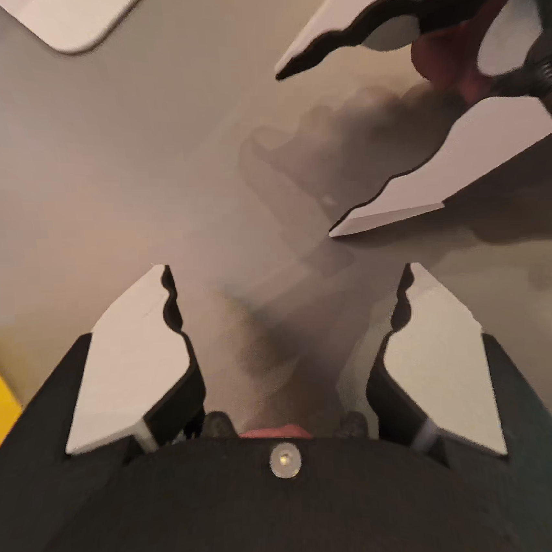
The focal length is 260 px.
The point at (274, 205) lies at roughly eighteen centimetres from the camera.
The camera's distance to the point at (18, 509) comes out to five centimetres.
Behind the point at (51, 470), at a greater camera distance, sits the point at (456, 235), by ten centimetres.
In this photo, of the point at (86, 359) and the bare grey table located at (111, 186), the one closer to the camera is the point at (86, 359).
